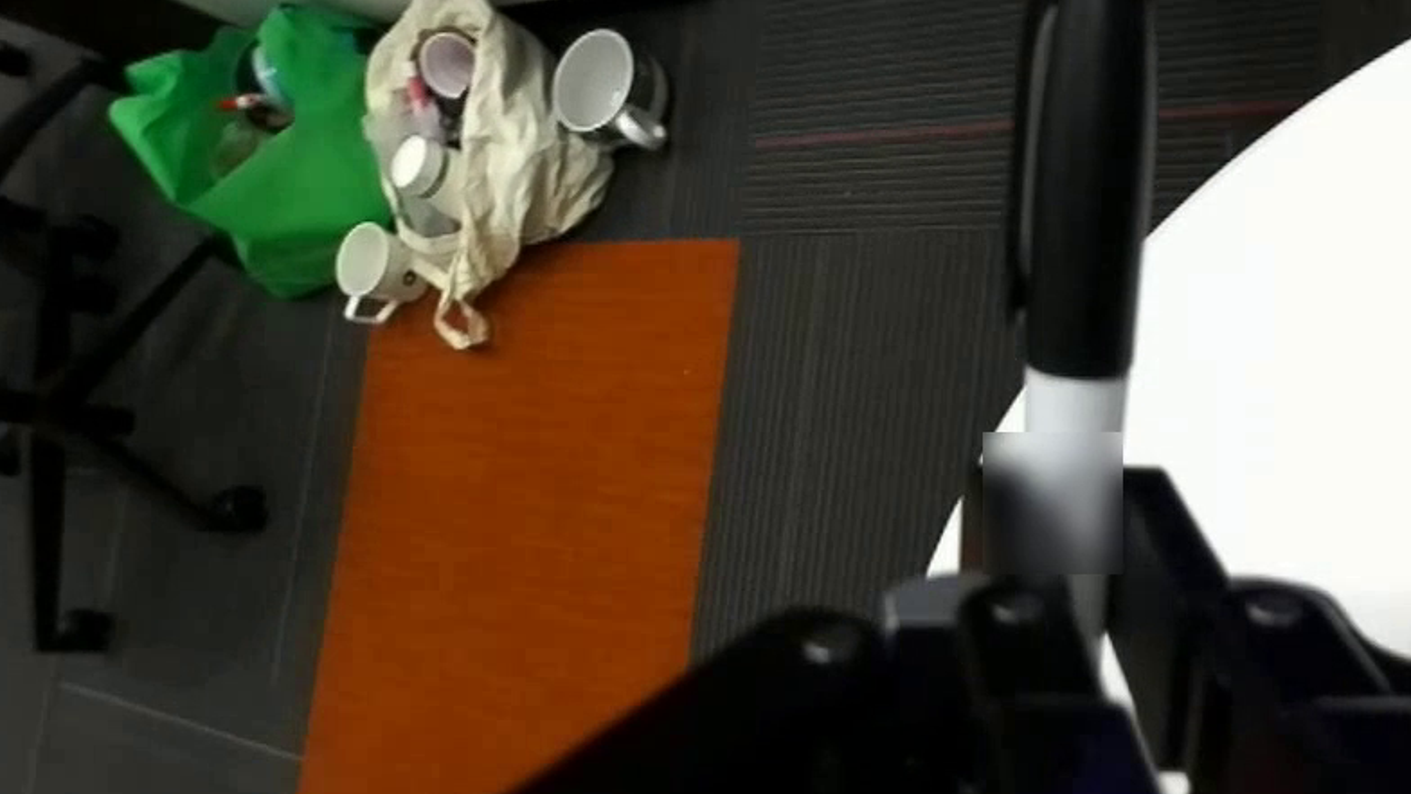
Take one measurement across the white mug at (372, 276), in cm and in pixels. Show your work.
Real size ≈ 10.3 cm
Opposite edges: (344, 238), (396, 308)
Size in the image = √((396 - 344)² + (308 - 238)²) = 87 px
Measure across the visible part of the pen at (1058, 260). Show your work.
Real size ≈ 1.6 cm
Opposite edges: (1009, 257), (1138, 266)
Size in the image = √((1138 - 1009)² + (266 - 257)²) = 129 px
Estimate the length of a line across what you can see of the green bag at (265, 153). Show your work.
Real size ≈ 33.2 cm
Opposite edges: (219, 33), (317, 288)
Size in the image = √((317 - 219)² + (288 - 33)²) = 273 px
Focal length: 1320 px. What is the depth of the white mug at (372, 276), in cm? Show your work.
Distance from the camera = focal length · real size / size in the image = 1320 · 10.3 / 87 = 156.3 cm
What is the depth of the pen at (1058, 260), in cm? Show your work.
Distance from the camera = focal length · real size / size in the image = 1320 · 1.6 / 129 = 16.4 cm
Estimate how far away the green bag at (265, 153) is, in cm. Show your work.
Distance from the camera = focal length · real size / size in the image = 1320 · 33.2 / 273 = 160.5 cm
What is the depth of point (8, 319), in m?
2.036
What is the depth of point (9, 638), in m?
1.987
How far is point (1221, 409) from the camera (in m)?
0.404
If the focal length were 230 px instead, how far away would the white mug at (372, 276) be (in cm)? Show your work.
Distance from the camera = focal length · real size / size in the image = 230 · 10.3 / 87 = 27.2 cm
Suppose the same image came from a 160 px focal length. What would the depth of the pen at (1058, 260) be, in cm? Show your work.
Distance from the camera = focal length · real size / size in the image = 160 · 1.6 / 129 = 2.0 cm
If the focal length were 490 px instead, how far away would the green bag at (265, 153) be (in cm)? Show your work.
Distance from the camera = focal length · real size / size in the image = 490 · 33.2 / 273 = 59.6 cm
